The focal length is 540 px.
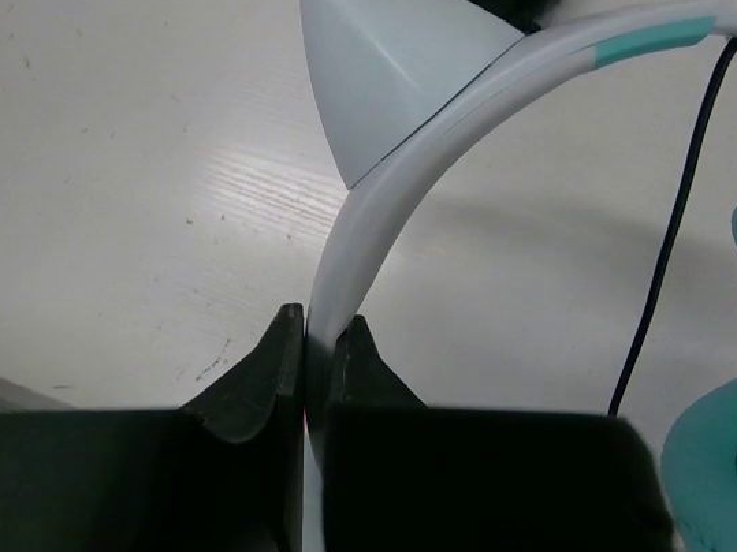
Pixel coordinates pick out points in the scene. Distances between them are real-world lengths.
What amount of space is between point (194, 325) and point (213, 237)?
66 mm

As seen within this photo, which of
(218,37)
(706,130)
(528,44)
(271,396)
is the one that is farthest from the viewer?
(218,37)

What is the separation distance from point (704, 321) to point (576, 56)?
0.320 m

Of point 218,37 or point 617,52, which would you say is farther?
point 218,37

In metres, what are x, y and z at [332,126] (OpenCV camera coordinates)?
(-0.008, -0.034, 0.122)

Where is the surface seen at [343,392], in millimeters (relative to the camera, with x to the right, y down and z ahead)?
(-4, 19, 87)

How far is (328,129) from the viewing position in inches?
4.84

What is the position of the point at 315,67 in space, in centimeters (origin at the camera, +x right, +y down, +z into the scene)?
(-1.2, -4.8, 12.1)

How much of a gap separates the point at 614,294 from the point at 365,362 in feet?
1.012

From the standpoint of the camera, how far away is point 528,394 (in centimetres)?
36.8

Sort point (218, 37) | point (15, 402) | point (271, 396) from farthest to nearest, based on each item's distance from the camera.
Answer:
point (15, 402) > point (218, 37) > point (271, 396)

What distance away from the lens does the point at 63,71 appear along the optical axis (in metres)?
0.393

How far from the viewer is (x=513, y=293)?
368mm

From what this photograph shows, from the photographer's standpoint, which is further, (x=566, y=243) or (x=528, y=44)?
(x=566, y=243)

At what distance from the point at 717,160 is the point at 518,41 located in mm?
317

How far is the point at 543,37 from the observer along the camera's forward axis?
10.7 centimetres

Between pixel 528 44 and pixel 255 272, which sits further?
pixel 255 272

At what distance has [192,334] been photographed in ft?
1.272

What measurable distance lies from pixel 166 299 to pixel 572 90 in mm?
321

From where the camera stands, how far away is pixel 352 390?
8.8 cm

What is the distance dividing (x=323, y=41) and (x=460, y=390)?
0.971 ft

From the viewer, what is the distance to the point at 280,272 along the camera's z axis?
382 millimetres

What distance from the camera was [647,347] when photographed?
0.361 meters
